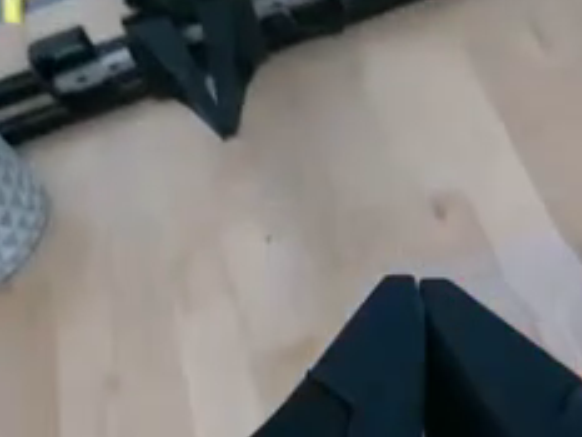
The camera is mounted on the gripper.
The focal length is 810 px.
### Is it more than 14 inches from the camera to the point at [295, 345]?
yes

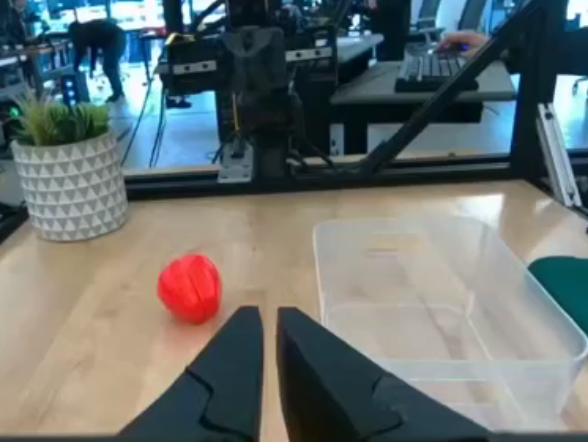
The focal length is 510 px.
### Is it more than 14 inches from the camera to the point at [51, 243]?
yes

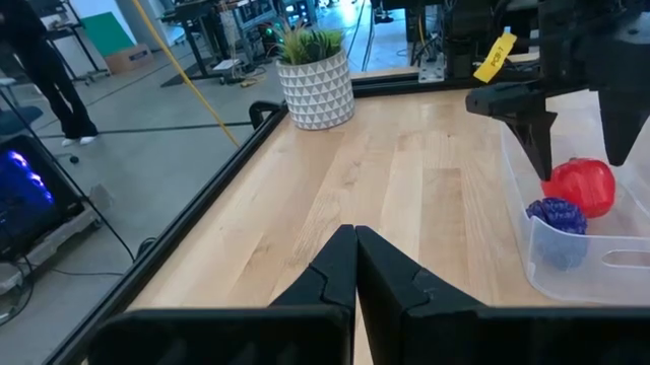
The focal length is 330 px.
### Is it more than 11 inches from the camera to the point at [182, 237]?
yes

